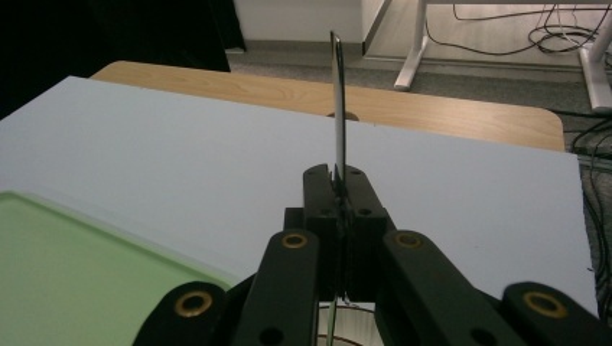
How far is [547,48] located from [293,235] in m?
1.988

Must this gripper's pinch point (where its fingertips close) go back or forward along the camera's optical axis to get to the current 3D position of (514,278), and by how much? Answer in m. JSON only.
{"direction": "forward", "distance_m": 0.123}

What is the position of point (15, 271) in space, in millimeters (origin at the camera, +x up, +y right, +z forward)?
(-96, -285, 306)

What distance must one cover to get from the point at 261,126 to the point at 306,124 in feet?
0.192

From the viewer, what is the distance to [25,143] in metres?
0.461

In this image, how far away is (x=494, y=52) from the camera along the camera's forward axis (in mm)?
1560

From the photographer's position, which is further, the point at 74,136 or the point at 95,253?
the point at 74,136

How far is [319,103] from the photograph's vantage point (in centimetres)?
45.2

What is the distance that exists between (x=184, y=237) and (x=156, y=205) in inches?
2.39

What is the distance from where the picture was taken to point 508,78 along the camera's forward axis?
1449mm

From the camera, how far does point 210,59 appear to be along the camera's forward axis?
1.447 meters

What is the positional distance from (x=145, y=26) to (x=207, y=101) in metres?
1.247

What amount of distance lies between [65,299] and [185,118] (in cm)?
25.5

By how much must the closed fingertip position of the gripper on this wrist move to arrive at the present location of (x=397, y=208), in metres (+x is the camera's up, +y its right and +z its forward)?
(-0.024, 0.077, 0.179)

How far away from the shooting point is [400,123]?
1.306ft

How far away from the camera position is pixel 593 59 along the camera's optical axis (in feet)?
4.600

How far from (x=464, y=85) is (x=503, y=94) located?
0.166 m

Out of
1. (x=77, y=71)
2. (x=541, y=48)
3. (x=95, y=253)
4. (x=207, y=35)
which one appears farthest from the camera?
(x=541, y=48)

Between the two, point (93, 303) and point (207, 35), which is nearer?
point (93, 303)

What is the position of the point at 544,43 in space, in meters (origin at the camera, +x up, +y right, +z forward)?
(0.652, 1.203, 1.556)

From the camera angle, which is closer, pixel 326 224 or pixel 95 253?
pixel 326 224

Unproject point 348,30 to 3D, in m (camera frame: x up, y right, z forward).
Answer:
(0.763, 0.234, 1.666)

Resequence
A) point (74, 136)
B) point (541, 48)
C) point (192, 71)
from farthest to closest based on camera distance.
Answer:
point (541, 48) > point (192, 71) > point (74, 136)

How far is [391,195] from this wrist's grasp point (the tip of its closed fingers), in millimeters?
204

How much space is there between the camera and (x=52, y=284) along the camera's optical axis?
0.949ft

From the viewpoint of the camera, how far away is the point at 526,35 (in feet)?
5.322

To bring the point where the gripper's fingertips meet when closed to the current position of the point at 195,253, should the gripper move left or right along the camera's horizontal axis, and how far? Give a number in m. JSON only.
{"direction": "left", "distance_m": 0.111}
